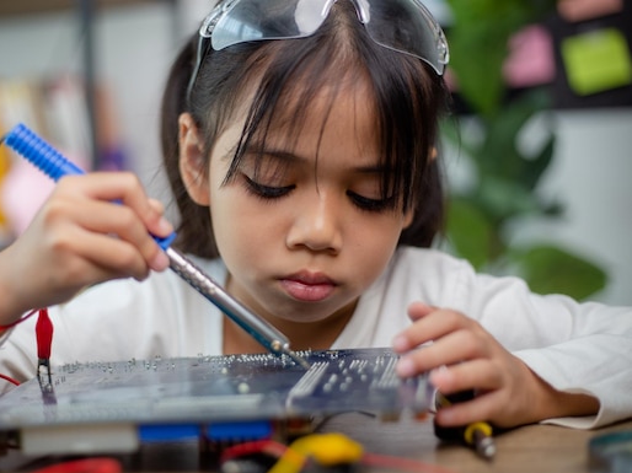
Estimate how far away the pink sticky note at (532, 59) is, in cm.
192.4
